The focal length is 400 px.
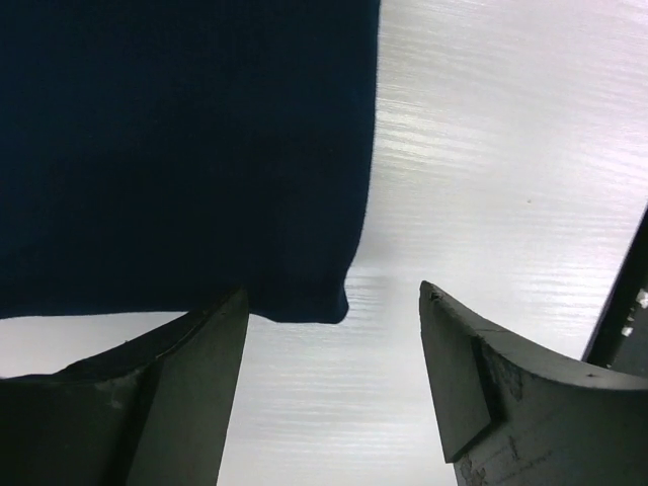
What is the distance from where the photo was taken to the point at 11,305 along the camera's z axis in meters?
0.153

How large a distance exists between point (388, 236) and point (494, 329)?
0.073 m

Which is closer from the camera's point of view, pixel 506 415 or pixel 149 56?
pixel 506 415

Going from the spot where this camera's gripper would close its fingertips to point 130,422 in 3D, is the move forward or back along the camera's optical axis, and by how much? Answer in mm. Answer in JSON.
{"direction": "back", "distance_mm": 84}

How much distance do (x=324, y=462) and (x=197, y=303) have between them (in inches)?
4.50

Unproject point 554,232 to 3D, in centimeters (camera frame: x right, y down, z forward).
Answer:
(10.0, -0.5, 17.4)

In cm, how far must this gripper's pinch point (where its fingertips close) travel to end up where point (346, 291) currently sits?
2.4

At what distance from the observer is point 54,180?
13.9 centimetres

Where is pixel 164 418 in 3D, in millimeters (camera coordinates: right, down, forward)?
(-33, 35, 78)

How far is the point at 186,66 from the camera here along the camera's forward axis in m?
0.130

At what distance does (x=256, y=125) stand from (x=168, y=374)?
9.0 centimetres

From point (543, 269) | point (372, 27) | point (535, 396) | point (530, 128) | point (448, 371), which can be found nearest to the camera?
point (535, 396)

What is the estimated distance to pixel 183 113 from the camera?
0.135 meters

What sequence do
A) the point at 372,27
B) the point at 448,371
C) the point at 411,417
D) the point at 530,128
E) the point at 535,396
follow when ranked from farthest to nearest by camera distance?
the point at 411,417
the point at 530,128
the point at 372,27
the point at 448,371
the point at 535,396

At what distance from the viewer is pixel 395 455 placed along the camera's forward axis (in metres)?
0.212

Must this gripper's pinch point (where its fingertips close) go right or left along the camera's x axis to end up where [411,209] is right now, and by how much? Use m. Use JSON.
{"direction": "right", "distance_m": 0.033}

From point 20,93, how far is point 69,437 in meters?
0.124

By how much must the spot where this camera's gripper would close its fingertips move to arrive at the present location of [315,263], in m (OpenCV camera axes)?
(-0.007, -0.011, 0.012)

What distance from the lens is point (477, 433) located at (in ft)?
0.287

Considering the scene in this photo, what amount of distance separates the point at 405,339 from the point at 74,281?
0.467 feet

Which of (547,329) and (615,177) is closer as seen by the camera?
(615,177)

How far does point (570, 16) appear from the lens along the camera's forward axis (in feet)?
0.467

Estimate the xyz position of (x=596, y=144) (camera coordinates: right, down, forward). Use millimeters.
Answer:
(110, -41, 161)

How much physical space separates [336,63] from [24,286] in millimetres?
144

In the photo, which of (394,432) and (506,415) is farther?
(394,432)

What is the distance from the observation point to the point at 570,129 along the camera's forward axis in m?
0.157

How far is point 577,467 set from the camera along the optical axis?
57 millimetres
